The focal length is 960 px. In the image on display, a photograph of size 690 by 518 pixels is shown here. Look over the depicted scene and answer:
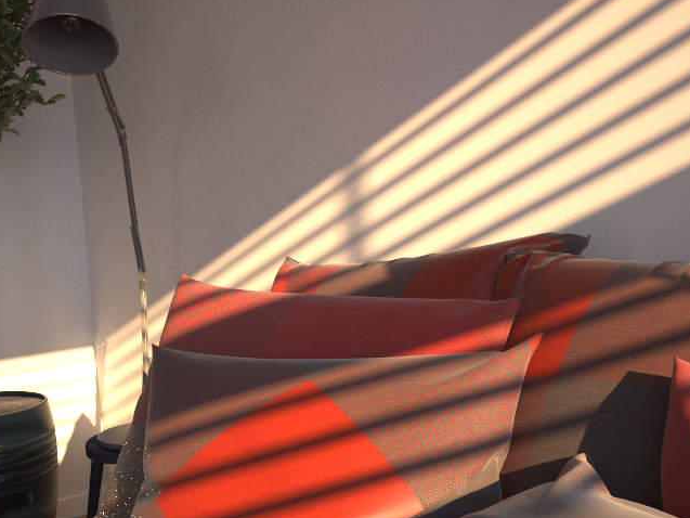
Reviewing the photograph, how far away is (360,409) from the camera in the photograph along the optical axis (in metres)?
1.29

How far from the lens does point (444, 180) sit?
202 cm

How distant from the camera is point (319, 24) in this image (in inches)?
90.1

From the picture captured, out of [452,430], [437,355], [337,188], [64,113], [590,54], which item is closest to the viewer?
[452,430]

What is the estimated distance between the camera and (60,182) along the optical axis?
3.35 metres

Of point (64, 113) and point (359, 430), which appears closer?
point (359, 430)

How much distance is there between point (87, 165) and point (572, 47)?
2.06 m

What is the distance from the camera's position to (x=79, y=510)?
3.40 metres

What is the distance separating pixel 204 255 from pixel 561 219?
4.20 feet

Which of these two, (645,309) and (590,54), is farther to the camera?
(590,54)

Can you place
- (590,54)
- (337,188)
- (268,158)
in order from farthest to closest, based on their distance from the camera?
(268,158) → (337,188) → (590,54)

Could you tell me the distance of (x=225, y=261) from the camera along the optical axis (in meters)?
2.70

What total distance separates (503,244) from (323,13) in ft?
2.83

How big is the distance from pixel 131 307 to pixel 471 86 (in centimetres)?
165

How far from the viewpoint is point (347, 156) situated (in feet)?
7.39

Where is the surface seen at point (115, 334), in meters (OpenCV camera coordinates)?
(-0.80, 0.26, 3.30)

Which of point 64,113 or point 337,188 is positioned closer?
point 337,188

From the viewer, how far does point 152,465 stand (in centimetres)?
135

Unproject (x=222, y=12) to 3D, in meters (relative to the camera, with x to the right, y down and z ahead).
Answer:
(-0.33, -0.66, 2.60)

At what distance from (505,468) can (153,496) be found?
19.3 inches

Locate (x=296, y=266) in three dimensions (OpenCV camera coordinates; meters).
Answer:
(-0.11, 0.02, 2.14)

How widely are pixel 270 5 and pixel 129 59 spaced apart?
0.77m

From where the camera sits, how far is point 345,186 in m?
2.27
